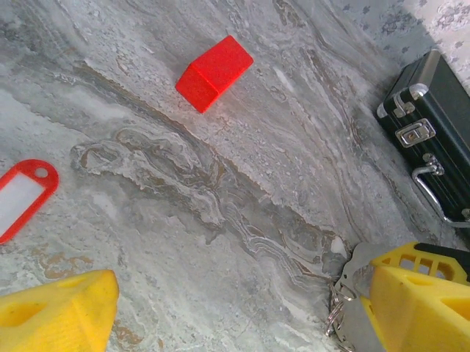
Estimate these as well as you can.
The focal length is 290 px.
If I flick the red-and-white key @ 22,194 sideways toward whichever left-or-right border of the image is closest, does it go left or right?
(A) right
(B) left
B

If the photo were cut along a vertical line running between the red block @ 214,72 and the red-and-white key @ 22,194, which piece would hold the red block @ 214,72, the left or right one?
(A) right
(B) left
A

